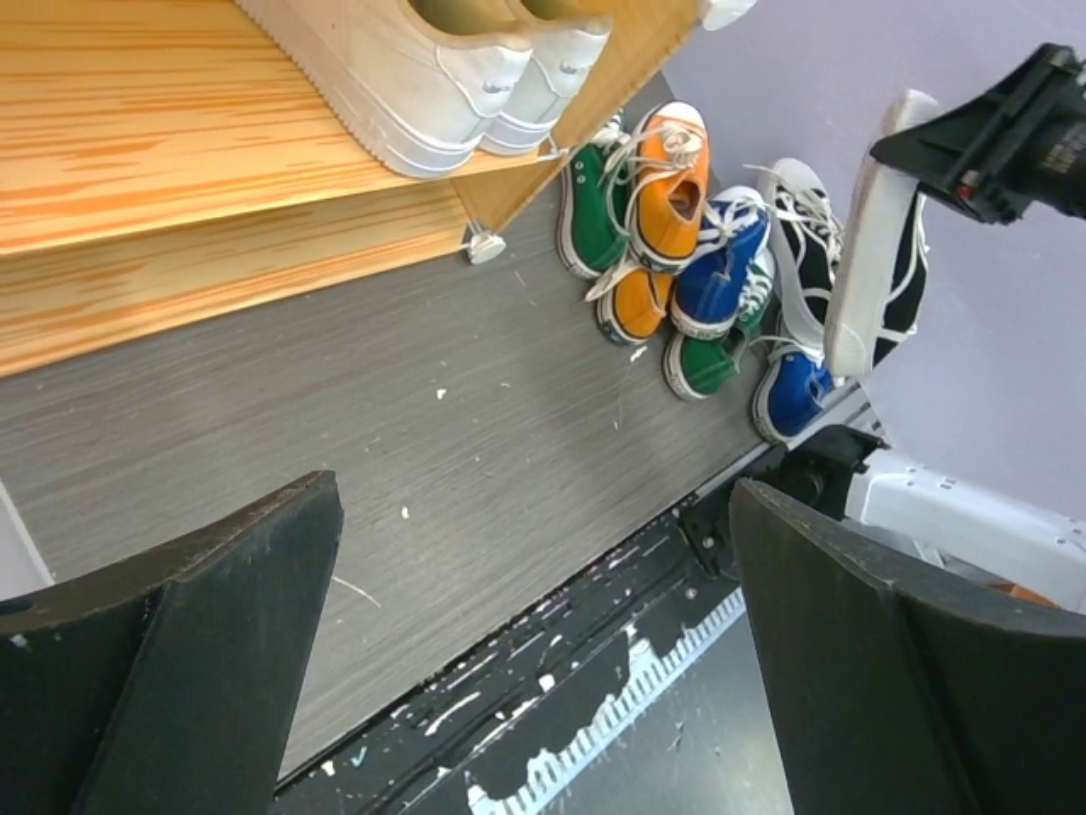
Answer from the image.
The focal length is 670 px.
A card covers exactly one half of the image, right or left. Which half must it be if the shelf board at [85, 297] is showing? right
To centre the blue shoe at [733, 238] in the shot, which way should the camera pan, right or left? right
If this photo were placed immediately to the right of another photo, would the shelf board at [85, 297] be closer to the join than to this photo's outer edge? yes
